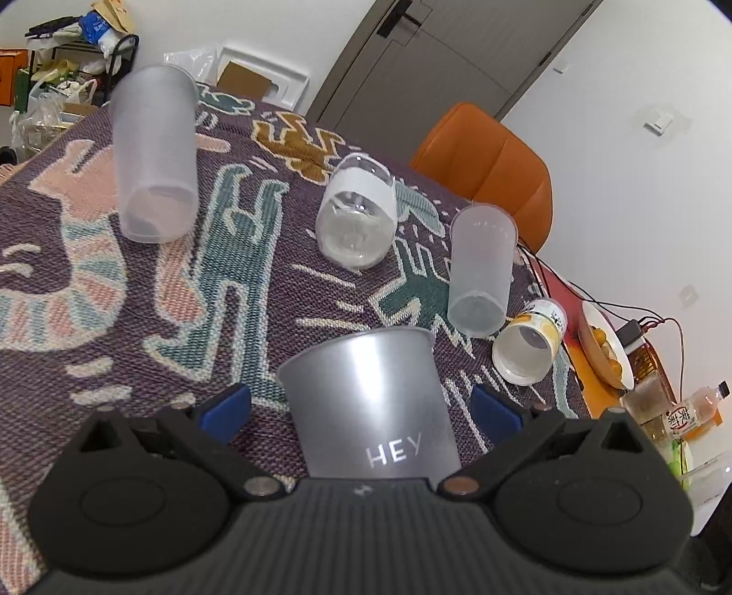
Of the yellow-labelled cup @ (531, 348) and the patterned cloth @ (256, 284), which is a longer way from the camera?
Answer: yellow-labelled cup
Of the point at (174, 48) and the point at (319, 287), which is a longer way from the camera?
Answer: point at (174, 48)
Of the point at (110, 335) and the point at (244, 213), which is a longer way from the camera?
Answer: point at (244, 213)
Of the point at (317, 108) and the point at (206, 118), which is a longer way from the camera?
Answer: point at (317, 108)
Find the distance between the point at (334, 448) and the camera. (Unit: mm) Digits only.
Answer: 131
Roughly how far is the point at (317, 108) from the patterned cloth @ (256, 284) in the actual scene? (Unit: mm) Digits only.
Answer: 1555
